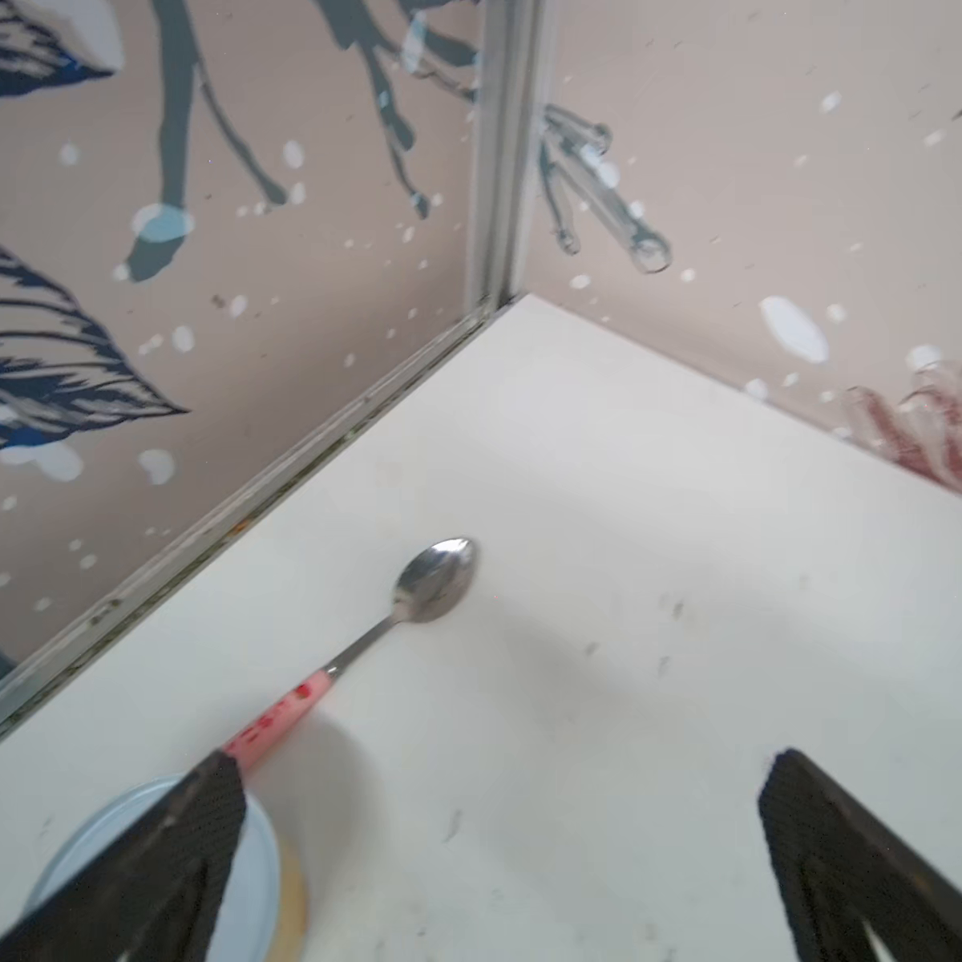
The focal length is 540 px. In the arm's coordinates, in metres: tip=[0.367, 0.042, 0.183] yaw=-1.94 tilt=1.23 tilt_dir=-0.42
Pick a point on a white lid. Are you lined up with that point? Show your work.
White lid: at (250, 867)
Spot straight below the gripper: (447, 910)
Gap right in the image: about -0.067 m
Gap up in the image: about 0.004 m
Image right, in the arm's axes = (cos(yaw), sin(yaw)) = (cos(-1.94), sin(-1.94)) = (-0.361, -0.933)
Image up, in the arm's axes = (-sin(yaw), cos(yaw)) = (0.933, -0.361)
Move = gap right * image right + gap up * image up = -0.067 * (-0.361, -0.933) + 0.004 * (0.933, -0.361) = (0.028, 0.061) m
Target = tip + move = (0.367, 0.042) + (0.028, 0.061) = (0.395, 0.103) m
Length of the move = sqrt(0.028^2 + 0.061^2) = 0.067 m
Lined up (within 0.02 m)? 0.067 >= 0.02, so no
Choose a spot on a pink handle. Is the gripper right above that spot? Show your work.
Pink handle: at (280, 721)
Spot straight below the gripper: (447, 910)
Gap right in the image: about -0.082 m
Gap up in the image: about 0.064 m
Image right, in the arm's axes = (cos(yaw), sin(yaw)) = (cos(-1.94), sin(-1.94)) = (-0.361, -0.933)
Image up, in the arm's axes = (-sin(yaw), cos(yaw)) = (0.933, -0.361)
Move = gap right * image right + gap up * image up = -0.082 * (-0.361, -0.933) + 0.064 * (0.933, -0.361) = (0.089, 0.053) m
Target = tip + move = (0.367, 0.042) + (0.089, 0.053) = (0.456, 0.095) m
Length of the move = sqrt(0.089^2 + 0.053^2) = 0.104 m
Lined up (within 0.02 m)? 0.104 >= 0.02, so no
